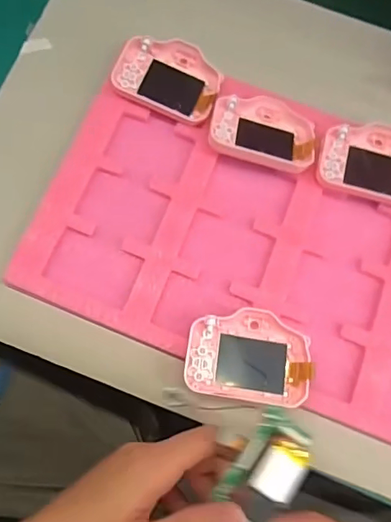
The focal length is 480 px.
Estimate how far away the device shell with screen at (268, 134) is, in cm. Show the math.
Endpoints: (211, 116), (315, 146)
True span ≈ 8.8 cm
Span in pixels = √((315 − 211)² + (146 − 116)²) = 108 px
Depth = focal length × true span ÷ span in pixels = 480 × 8.8 ÷ 108 = 39.1 cm
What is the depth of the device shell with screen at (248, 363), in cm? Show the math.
Endpoints: (183, 368), (314, 368)
True span ≈ 9.1 cm
Span in pixels = 314 − 183 = 131 px
Depth = focal length × true span ÷ span in pixels = 480 × 9.1 ÷ 131 = 33.3 cm
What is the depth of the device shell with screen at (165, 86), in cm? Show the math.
Endpoints: (120, 52), (216, 97)
True span ≈ 8.7 cm
Span in pixels = √((216 − 120)² + (97 − 52)²) = 106 px
Depth = focal length × true span ÷ span in pixels = 480 × 8.7 ÷ 106 = 39.4 cm
